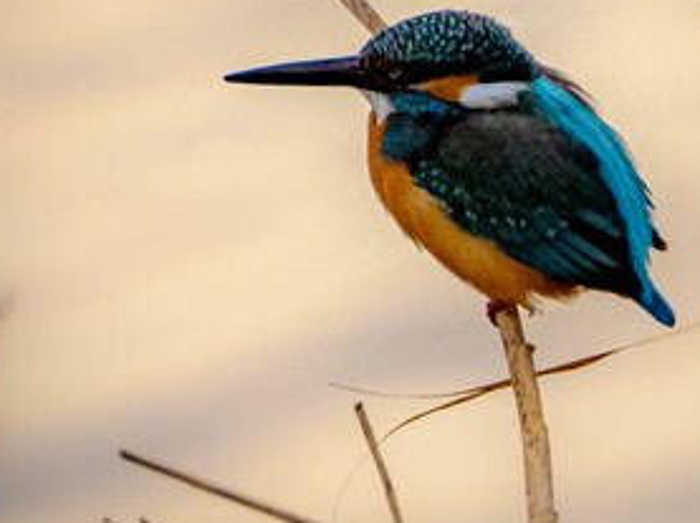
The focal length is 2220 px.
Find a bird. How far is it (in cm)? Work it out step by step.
Position in the image: (494, 162)
Endpoints: (362, 51), (670, 309)
Size in the image = √((670 − 362)² + (309 − 51)²) = 402 px
Actual size ≈ 12.5 cm
Depth = focal length × actual size / size in the image = 2220 × 12.5 / 402 = 69.0 cm
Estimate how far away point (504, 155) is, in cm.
69.1
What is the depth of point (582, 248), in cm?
68.3
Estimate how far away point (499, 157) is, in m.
0.692
